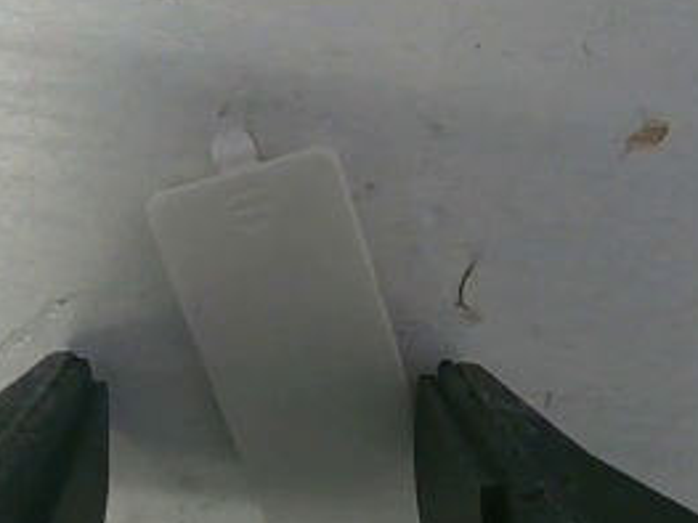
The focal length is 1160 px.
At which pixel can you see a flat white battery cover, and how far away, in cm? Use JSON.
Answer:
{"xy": [282, 311], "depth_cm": 14.6}

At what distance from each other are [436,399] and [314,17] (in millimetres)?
47

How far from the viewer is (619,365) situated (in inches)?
5.94

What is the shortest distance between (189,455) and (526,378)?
4.6cm

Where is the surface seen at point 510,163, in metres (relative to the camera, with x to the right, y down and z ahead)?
(0.019, -0.012, 0.139)

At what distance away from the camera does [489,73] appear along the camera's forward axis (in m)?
0.134

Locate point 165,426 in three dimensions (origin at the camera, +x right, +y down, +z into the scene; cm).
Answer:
(-2.4, 2.2, 15.2)

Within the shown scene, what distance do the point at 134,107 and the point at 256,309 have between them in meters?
0.030

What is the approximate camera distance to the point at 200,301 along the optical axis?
14.5 centimetres

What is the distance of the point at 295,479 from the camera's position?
0.513 ft

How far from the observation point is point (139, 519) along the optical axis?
0.520ft

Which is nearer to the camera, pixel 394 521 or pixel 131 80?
pixel 131 80

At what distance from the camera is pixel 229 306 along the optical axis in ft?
0.475

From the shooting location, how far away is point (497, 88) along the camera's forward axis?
13.5cm

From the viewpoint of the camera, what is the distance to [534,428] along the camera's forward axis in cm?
11.7
